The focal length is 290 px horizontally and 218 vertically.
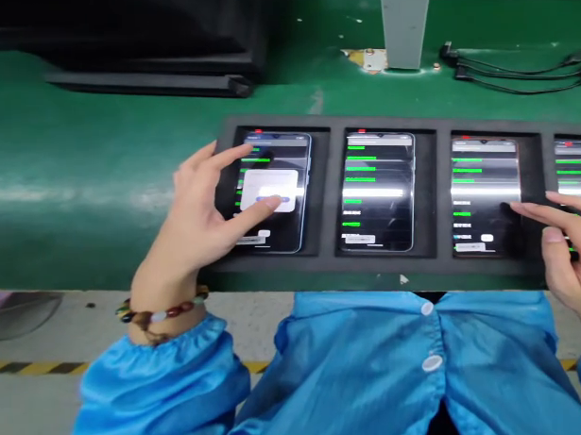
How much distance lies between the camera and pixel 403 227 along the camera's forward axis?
30.0cm

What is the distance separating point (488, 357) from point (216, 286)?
29.5cm

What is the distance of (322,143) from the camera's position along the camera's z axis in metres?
0.338

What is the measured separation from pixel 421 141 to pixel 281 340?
465 millimetres

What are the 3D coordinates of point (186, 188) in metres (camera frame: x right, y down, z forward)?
(-0.093, -0.040, 0.336)

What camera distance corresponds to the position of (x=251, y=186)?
1.181 feet

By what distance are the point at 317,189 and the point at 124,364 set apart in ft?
0.807

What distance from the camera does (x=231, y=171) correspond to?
0.359 m

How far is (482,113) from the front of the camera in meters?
0.281

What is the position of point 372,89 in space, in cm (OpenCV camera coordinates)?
(8.9, -20.6, 32.4)

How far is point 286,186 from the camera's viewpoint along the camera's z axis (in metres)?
0.344

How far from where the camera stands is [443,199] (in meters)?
0.275

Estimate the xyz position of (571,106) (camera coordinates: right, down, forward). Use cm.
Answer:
(32.7, -17.3, 24.2)

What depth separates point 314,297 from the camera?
1.778ft

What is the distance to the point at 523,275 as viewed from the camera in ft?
0.877

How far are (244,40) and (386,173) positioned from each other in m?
0.229
